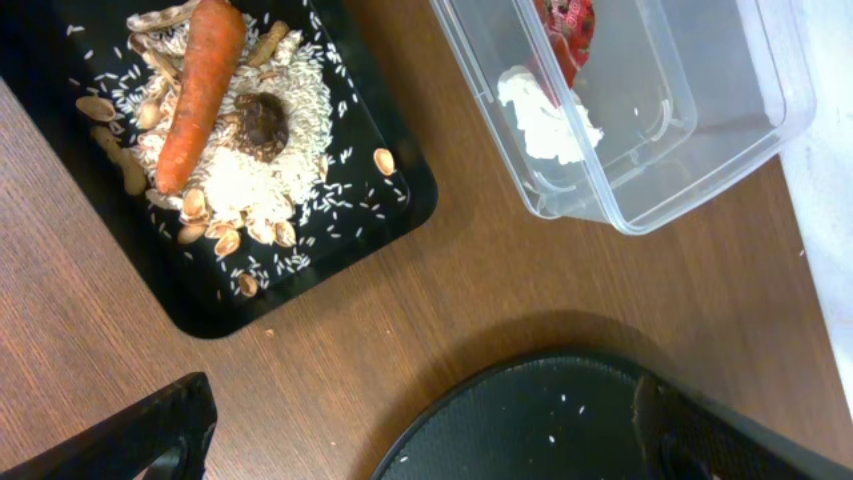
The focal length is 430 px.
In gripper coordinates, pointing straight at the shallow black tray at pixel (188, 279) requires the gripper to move down.
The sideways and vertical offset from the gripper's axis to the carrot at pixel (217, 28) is 5.0 inches to the left and 2.9 inches up.
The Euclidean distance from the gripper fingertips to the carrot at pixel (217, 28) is 10.3 inches.
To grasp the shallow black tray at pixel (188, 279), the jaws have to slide left.
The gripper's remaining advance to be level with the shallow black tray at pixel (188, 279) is 7.1 inches.
